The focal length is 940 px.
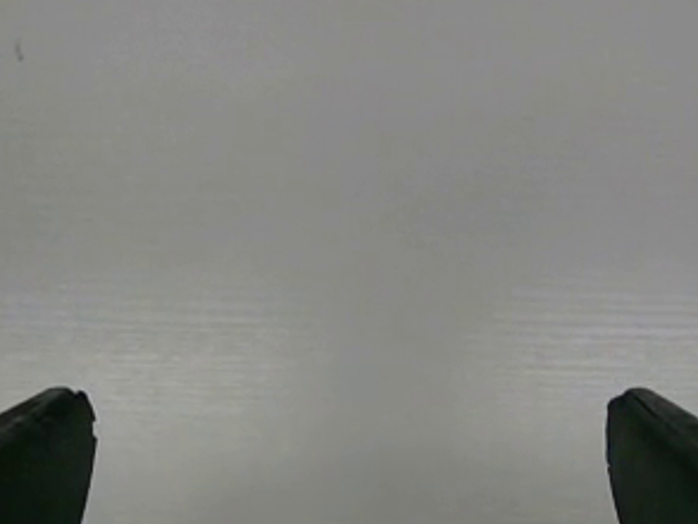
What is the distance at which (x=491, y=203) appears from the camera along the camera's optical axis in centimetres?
38.2

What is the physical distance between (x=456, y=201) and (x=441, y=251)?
0.071 feet

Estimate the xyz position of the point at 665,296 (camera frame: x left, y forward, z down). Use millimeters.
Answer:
(-130, 378, 14)

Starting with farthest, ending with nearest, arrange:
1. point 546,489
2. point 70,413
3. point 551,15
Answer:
point 551,15 > point 546,489 > point 70,413

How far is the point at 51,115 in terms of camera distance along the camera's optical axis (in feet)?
1.243

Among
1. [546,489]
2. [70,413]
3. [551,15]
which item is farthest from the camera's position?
[551,15]

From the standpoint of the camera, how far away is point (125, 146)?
378 mm

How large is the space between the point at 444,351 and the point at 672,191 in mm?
119

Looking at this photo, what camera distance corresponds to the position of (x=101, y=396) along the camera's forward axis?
358mm

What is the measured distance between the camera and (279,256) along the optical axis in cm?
37.3

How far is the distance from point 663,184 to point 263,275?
0.171m

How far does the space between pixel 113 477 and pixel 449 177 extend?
0.580 feet

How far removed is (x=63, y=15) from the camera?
0.387m

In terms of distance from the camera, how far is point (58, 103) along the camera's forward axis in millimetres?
380

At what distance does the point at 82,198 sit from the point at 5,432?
263 millimetres

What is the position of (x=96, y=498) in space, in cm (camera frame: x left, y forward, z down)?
(9.5, 35.1, 8.9)

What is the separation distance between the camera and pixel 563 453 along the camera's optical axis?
14.32 inches

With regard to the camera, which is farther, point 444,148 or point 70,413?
point 444,148

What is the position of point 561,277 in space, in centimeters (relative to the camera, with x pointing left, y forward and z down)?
(-8.7, 37.7, 0.6)

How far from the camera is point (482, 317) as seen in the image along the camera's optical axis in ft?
1.222
